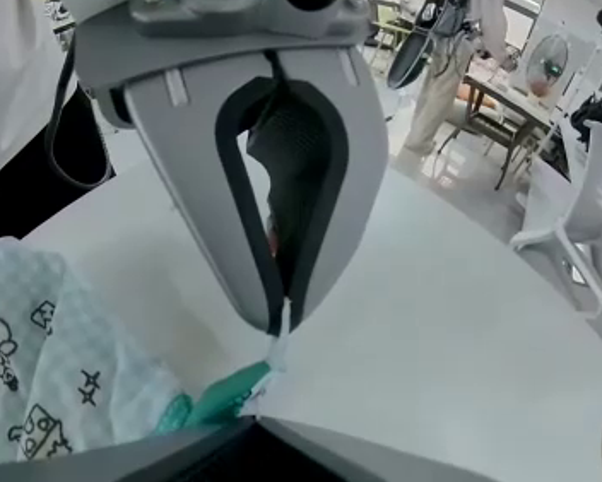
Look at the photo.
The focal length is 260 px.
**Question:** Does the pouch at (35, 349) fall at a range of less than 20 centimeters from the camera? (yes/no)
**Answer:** Yes.

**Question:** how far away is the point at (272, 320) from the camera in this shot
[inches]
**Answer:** 4.1 inches from the camera.

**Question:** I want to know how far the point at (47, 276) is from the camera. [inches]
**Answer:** Roughly 3.9 inches.

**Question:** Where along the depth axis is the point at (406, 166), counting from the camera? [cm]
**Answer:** The depth is 206.9 centimeters.

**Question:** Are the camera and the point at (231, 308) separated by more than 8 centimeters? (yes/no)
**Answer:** Yes.

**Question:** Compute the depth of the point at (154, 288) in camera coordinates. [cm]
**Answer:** About 13.6 centimeters.

